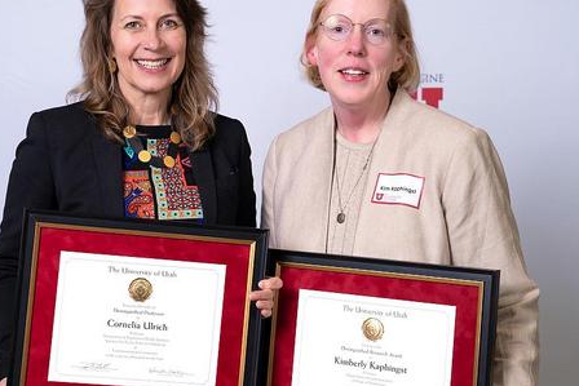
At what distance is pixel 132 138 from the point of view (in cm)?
216

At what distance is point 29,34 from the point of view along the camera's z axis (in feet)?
12.1

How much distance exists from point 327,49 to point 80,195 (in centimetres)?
68

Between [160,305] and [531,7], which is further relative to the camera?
[531,7]

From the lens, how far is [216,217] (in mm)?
2165

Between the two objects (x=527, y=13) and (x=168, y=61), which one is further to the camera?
(x=527, y=13)

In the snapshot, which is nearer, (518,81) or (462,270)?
(462,270)

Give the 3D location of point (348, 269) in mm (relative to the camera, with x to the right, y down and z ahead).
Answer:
(125, 162, 1927)

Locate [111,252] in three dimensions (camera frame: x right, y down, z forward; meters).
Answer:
(-0.38, 0.13, 1.89)

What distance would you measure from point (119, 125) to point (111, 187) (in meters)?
0.18

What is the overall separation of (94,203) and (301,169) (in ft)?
1.72

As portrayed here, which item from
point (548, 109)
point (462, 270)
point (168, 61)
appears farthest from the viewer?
point (548, 109)

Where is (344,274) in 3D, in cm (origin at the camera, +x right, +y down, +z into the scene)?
(12, 17, 193)

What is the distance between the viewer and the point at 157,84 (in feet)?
7.11

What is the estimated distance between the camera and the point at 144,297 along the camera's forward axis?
6.25 ft

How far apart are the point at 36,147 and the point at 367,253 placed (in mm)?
813

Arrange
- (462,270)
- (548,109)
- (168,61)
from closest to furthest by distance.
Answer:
(462,270), (168,61), (548,109)

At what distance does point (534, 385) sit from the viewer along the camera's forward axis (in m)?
2.00

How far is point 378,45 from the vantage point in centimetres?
212

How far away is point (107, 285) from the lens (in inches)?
74.6

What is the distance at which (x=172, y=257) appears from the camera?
75.0 inches

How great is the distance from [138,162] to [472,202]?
78cm

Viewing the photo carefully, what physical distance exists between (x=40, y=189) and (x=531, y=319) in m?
1.16
